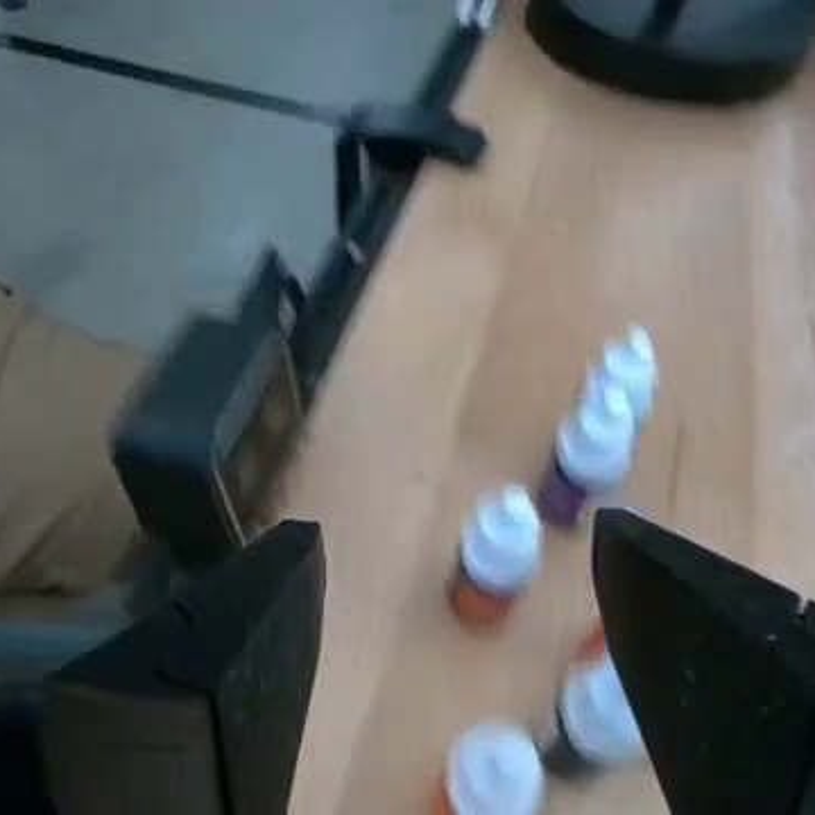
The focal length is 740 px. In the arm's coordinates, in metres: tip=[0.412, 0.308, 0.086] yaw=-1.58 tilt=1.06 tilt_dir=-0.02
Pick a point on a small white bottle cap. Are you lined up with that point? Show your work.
Small white bottle cap: pixel (494, 768)
Spot straight below the gripper: (425, 721)
Offset right in the picture ≈ 0.010 m
Offset up in the picture ≈ -0.020 m
Picture right, in the arm's axes = (cos(yaw), sin(yaw)) = (cos(-1.58), sin(-1.58)) = (-0.009, -1.000)
Picture up, in the arm's axes = (-sin(yaw), cos(yaw)) = (1.000, -0.009)
Move = offset right * picture right + offset up * picture up = 0.010 * (-0.009, -1.000) + (-0.020) * (1.000, -0.009) = (-0.020, -0.010) m
Target = tip + move = (0.412, 0.308) + (-0.020, -0.010) = (0.392, 0.298) m
Distance to move = sqrt((-0.020)^2 + (-0.010)^2) = 0.022 m
Lined up (within 0.02 m)? 0.022 >= 0.02, so no
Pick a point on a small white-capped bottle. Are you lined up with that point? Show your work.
Small white-capped bottle: pixel (585, 474)
Spot straight below the gripper: (425, 721)
Offset right in the picture ≈ 0.042 m
Offset up in the picture ≈ 0.054 m
Picture right, in the arm's axes = (cos(yaw), sin(yaw)) = (cos(-1.58), sin(-1.58)) = (-0.009, -1.000)
Picture up, in the arm's axes = (-sin(yaw), cos(yaw)) = (1.000, -0.009)
Move = offset right * picture right + offset up * picture up = 0.042 * (-0.009, -1.000) + 0.054 * (1.000, -0.009) = (0.054, -0.042) m
Target = tip + move = (0.412, 0.308) + (0.054, -0.042) = (0.466, 0.266) m
Distance to move = sqrt(0.054^2 + (-0.042)^2) = 0.068 m
Lined up (within 0.02 m)? 0.068 >= 0.02, so no
